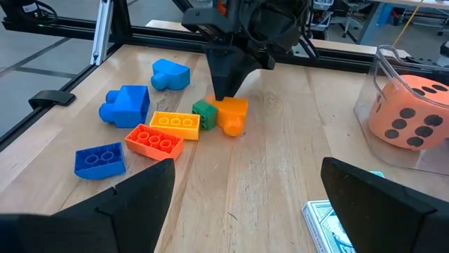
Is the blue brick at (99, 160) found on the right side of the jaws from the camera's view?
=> No
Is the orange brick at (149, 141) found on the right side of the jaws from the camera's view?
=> No
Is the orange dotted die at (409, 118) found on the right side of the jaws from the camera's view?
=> Yes
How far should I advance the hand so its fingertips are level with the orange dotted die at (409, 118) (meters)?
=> Roughly 0.19 m.
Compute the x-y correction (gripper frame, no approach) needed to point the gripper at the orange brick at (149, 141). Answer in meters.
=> In the tool frame, pointing the fingers straight at the orange brick at (149, 141) calls for a shift of 0.11 m to the left and 0.06 m down.
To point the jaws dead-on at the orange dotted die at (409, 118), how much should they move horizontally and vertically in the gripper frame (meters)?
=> It's 0.23 m to the right and 0.04 m down.
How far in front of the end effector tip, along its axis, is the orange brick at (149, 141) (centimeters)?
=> Approximately 16 cm.
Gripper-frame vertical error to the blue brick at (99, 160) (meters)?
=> The gripper's vertical error to the blue brick at (99, 160), expressed in its own frame, is 0.07 m down.
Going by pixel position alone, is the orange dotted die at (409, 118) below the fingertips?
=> No.
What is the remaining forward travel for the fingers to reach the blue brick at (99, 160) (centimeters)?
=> 13 cm in the pointing direction.
